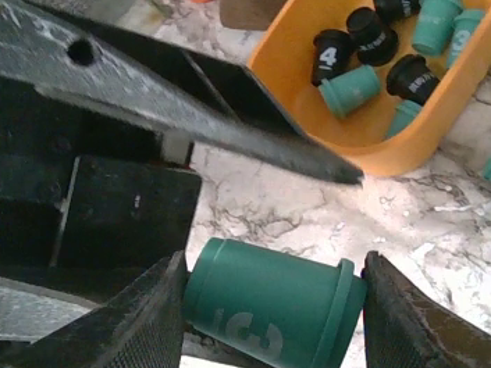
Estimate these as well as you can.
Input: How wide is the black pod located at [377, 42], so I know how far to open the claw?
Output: Roughly 2.9 centimetres
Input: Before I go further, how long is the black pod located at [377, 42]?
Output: Roughly 4.8 centimetres
